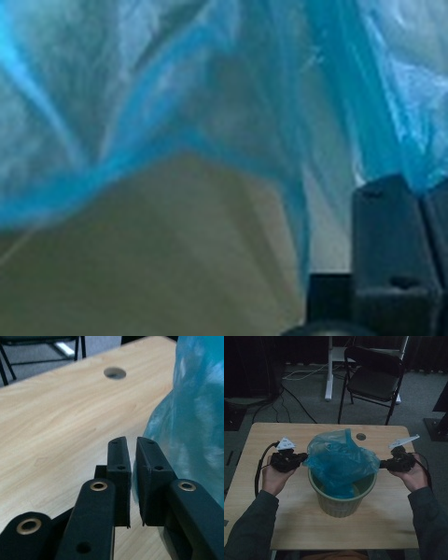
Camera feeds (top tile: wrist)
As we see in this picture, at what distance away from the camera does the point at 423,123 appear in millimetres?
128

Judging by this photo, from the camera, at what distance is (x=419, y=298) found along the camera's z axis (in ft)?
0.250

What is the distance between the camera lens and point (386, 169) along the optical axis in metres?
0.133

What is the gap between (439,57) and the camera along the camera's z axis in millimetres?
136

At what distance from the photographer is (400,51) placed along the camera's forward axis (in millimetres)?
136
